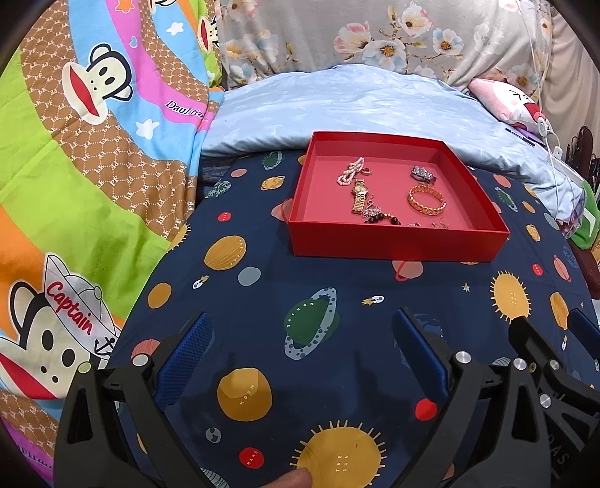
distance from camera to the point at (x=141, y=130)? Measure in centimetres.
36.1 cm

Now determine: the gold watch at (x=359, y=195) or the pale blue quilt at (x=356, y=101), which is farther from the camera?
The pale blue quilt

Can you tell me whether the point at (x=353, y=80) or the shallow red box at (x=398, y=246) is closer to the camera?
The shallow red box at (x=398, y=246)

Who's closer to the camera, the point at (x=460, y=303) or the point at (x=330, y=129)?
The point at (x=460, y=303)

is the camera less than 39 cm away from the point at (x=217, y=180)
Answer yes or no.
No

